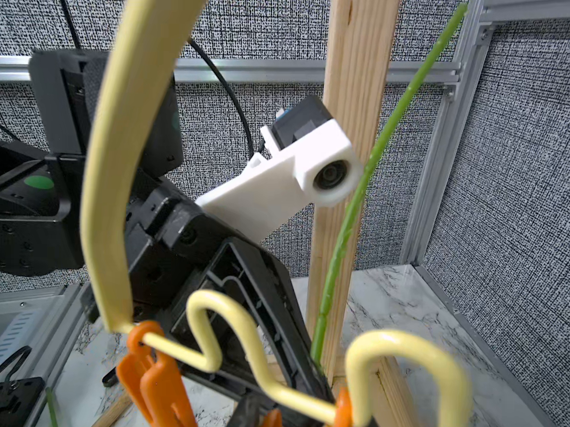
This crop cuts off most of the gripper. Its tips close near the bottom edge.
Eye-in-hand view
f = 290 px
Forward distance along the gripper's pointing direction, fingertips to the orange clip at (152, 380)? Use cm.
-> 1.7 centimetres
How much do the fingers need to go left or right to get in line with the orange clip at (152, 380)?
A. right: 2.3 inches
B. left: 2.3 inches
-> B. left: 2.3 inches
